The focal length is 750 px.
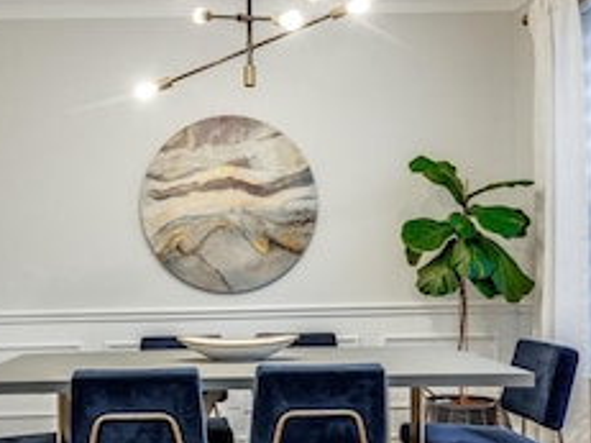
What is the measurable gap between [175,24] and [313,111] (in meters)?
0.97

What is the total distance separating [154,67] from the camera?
4.44 metres

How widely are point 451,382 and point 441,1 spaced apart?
2.83 m

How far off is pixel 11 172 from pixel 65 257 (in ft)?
1.95

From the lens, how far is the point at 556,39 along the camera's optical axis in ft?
13.0

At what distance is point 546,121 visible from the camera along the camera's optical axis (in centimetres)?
406

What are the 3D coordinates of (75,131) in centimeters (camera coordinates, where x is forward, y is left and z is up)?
(436, 132, 53)

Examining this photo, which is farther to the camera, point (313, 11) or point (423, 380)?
point (313, 11)

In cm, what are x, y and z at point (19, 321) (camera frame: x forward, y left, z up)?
(424, 164, -59)

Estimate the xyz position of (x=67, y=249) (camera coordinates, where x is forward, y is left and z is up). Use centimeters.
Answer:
(431, 136, -17)

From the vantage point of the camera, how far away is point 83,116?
4367 mm

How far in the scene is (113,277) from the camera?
4.33m

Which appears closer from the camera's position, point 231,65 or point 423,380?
point 423,380

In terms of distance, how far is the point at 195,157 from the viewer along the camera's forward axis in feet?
14.4

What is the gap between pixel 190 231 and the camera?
436cm

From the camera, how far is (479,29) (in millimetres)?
4710

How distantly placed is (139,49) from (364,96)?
4.49 ft

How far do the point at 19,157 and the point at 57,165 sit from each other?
0.76ft

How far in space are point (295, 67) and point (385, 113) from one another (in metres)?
0.60

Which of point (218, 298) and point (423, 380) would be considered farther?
point (218, 298)

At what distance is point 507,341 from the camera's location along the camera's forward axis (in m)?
4.59
